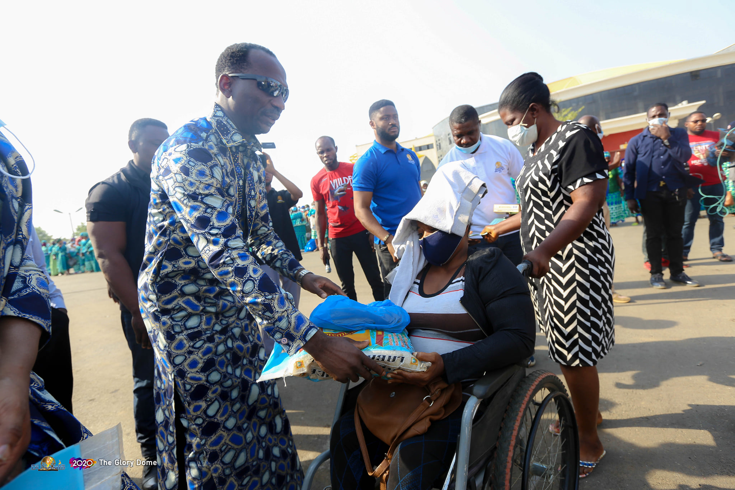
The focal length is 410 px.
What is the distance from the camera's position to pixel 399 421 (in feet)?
4.99

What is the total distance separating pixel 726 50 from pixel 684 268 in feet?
132

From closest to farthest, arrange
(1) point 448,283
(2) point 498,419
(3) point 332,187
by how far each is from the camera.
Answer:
(2) point 498,419, (1) point 448,283, (3) point 332,187

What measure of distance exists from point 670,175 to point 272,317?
5.95 m

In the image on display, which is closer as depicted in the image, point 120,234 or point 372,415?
point 372,415

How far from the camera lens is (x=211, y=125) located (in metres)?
1.74

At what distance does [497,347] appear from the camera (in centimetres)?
157

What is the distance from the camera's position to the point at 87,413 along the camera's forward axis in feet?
12.2

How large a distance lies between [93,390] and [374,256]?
10.8ft

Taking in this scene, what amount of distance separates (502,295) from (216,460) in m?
1.35

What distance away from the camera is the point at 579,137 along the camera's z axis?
6.76ft

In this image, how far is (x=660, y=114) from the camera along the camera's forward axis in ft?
17.8

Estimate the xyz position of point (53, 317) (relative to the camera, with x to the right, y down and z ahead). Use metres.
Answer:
(-1.87, 0.43, 2.41)

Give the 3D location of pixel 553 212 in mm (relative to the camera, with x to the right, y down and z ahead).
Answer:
(1022, -180, 2230)

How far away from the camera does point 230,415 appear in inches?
67.5

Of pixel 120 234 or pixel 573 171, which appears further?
pixel 120 234

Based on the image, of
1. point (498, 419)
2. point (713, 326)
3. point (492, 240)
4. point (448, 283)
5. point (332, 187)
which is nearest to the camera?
point (498, 419)

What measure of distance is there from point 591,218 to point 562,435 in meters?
1.06

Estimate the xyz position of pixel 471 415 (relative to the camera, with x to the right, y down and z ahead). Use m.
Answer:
(0.35, 0.57, 1.36)

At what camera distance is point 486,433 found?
57.7 inches

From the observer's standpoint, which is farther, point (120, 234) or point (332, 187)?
point (332, 187)

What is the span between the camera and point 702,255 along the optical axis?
272 inches

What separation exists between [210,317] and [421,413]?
0.94 metres
